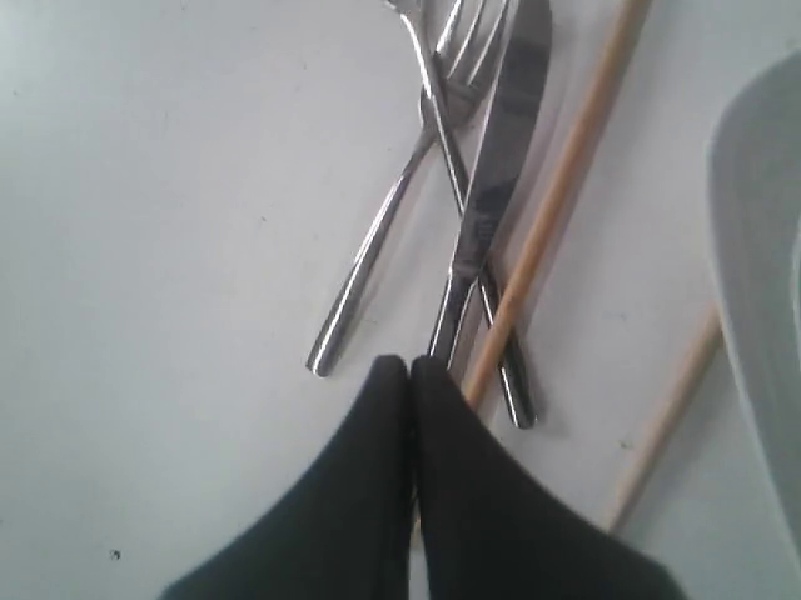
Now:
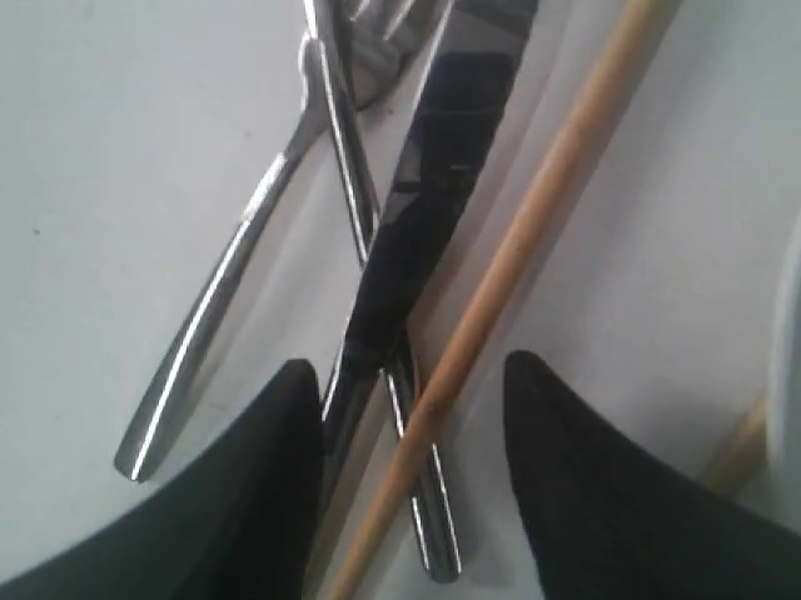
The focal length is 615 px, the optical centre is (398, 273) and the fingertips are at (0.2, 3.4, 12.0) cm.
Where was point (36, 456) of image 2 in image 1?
[256, 367]
